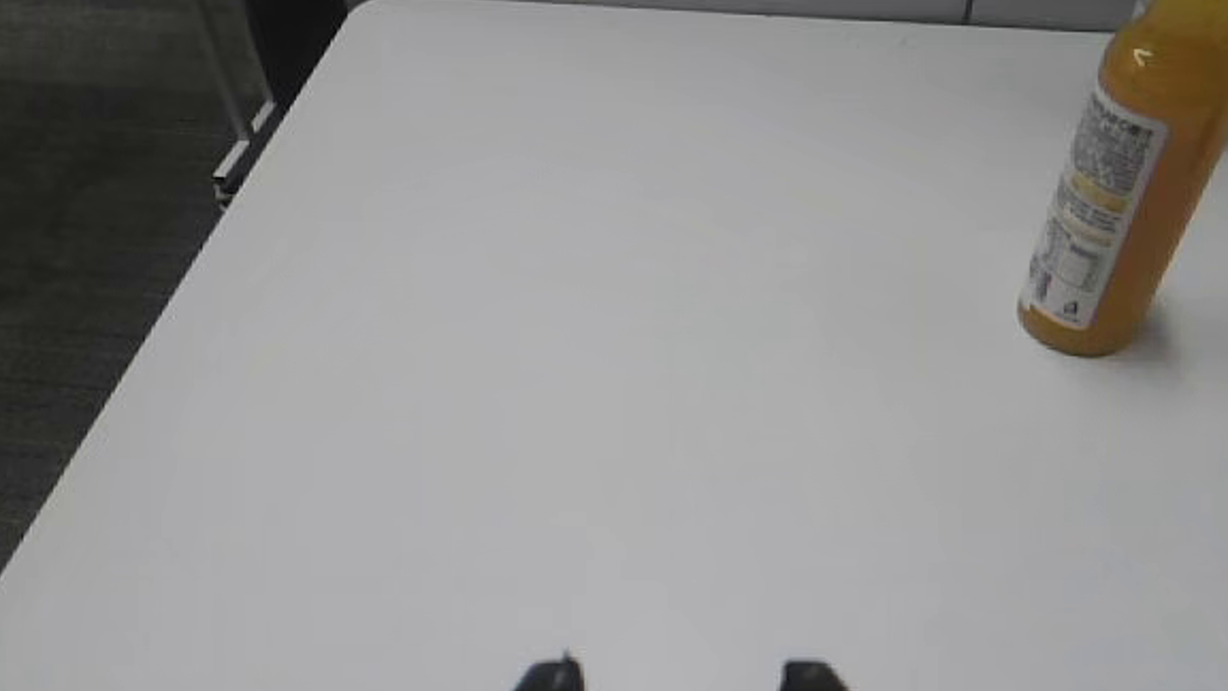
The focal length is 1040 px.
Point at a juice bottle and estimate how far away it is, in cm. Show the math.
Position in the image: (1135, 173)
Edge pixels: (1076, 133), (1210, 182)
Size in the image = sqrt((1210 - 1076)^2 + (182 - 133)^2) = 143 px
Actual size: about 5.3 cm
Depth = focal length * actual size / size in the image = 1040 * 5.3 / 143 = 38.5 cm
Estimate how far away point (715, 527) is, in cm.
42.3
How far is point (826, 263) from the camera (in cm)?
52.5
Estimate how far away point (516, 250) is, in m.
0.542
